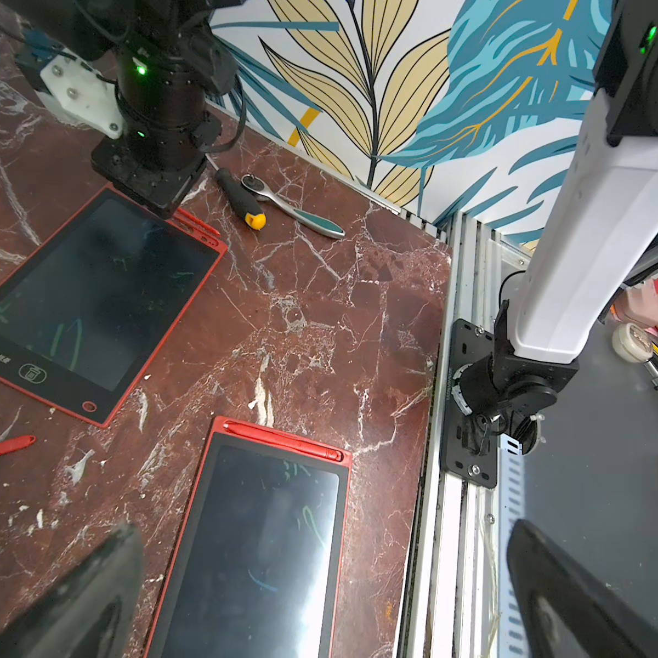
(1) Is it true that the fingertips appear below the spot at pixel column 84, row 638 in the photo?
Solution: no
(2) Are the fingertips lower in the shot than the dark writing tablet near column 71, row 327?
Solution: yes
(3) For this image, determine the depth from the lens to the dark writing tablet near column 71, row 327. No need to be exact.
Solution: approximately 34 centimetres
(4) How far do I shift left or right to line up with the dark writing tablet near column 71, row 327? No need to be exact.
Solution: 23 centimetres left
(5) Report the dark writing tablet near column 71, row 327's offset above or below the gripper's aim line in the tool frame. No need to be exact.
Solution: 6 centimetres down
